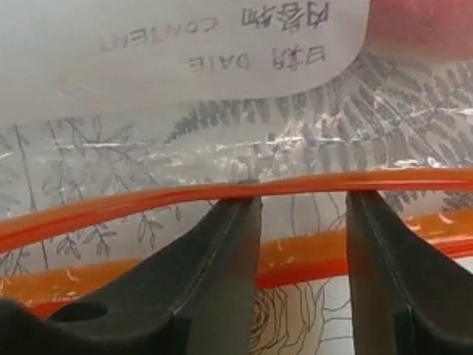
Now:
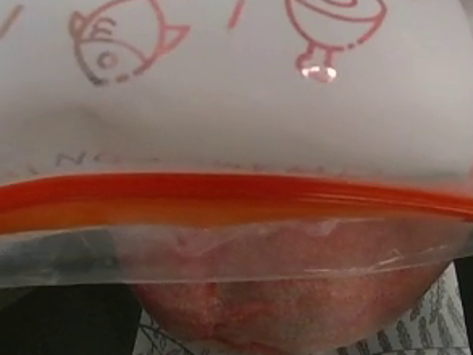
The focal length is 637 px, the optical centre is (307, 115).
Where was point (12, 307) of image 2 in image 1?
on the gripper
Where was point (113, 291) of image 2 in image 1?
on the gripper
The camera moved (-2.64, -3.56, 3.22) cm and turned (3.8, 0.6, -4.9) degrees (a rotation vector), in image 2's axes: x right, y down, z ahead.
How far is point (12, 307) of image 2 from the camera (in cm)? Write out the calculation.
Same point in image 1: it moves with the camera, so can't triangulate
Depth by eye ≈ 7.8 cm
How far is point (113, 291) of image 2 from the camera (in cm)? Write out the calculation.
Same point in image 1: it moves with the camera, so can't triangulate
Depth by eye ≈ 11.9 cm
